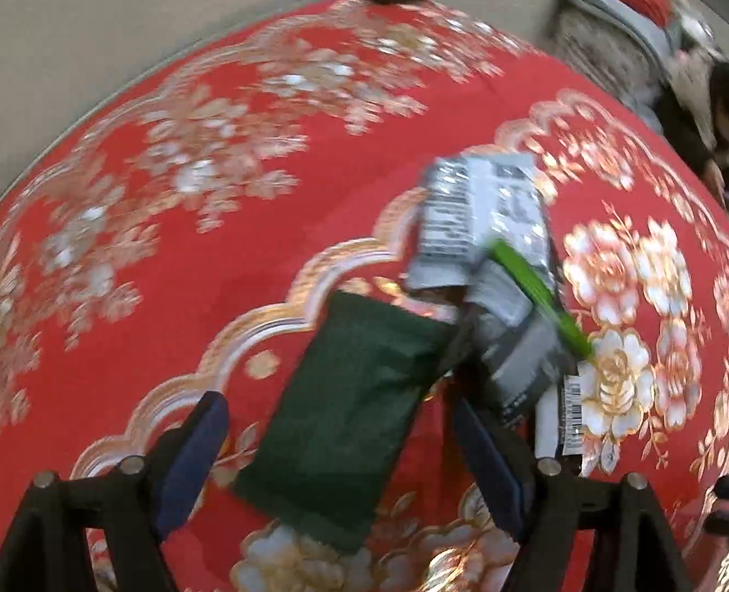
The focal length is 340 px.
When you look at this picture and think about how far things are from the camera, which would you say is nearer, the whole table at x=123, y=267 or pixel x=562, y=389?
pixel x=562, y=389

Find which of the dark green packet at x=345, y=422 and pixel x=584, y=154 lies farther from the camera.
pixel x=584, y=154

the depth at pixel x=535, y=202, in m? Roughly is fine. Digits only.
0.13

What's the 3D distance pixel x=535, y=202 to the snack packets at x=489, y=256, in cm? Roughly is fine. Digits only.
4

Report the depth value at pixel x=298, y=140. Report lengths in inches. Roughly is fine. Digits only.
7

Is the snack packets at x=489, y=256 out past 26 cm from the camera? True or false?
False

